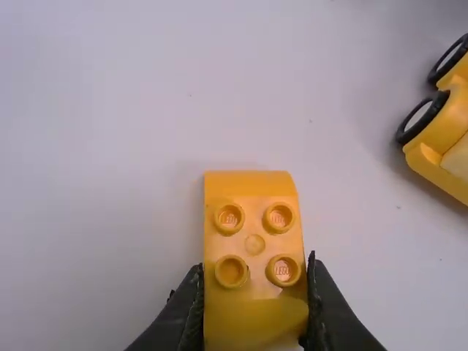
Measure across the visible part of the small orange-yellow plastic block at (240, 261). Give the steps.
True span ~ 3.1 cm
Edge pixels: (204, 261), (304, 261)
Apparent span = 304 - 204 = 100 px
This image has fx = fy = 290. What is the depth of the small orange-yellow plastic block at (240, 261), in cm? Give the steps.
Depth = focal length * true span / apparent span = 290 * 3.1 / 100 = 9.0 cm
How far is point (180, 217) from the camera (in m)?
0.110
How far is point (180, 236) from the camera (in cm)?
10.8
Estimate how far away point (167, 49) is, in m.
0.140
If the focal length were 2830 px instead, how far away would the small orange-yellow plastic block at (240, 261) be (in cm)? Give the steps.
Depth = focal length * true span / apparent span = 2830 * 3.1 / 100 = 87.7 cm
